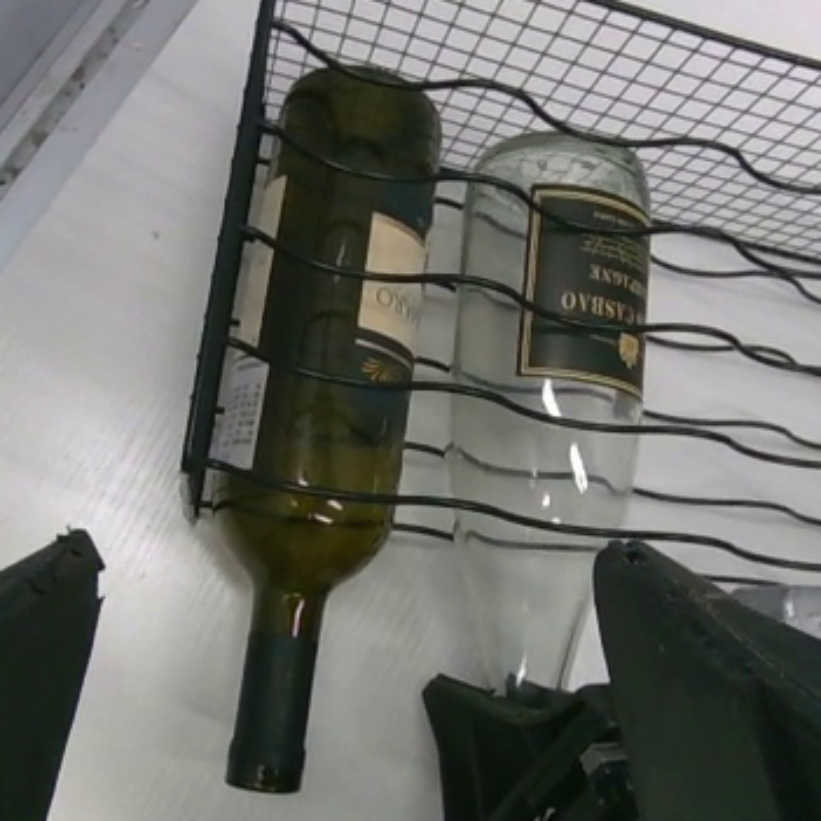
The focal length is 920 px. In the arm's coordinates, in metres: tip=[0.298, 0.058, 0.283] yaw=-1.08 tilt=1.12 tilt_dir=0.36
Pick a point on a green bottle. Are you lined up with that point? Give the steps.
Green bottle: pixel (328, 340)
Spot straight below the gripper: (223, 619)
Error right in the image ~ 0.030 m
Error up in the image ~ 0.102 m
Image right, in the arm's axes = (cos(yaw), sin(yaw)) = (cos(-1.08), sin(-1.08)) = (0.471, -0.882)
Image up, in the arm's axes = (-sin(yaw), cos(yaw)) = (0.882, 0.471)
Move = error right * image right + error up * image up = 0.030 * (0.471, -0.882) + 0.102 * (0.882, 0.471) = (0.104, 0.022) m
New position = tip + move = (0.298, 0.058) + (0.104, 0.022) = (0.402, 0.080) m
Length of the move = sqrt(0.104**2 + 0.022**2) = 0.106 m
Lined up (within 0.02 m)? 0.106 >= 0.02, so no
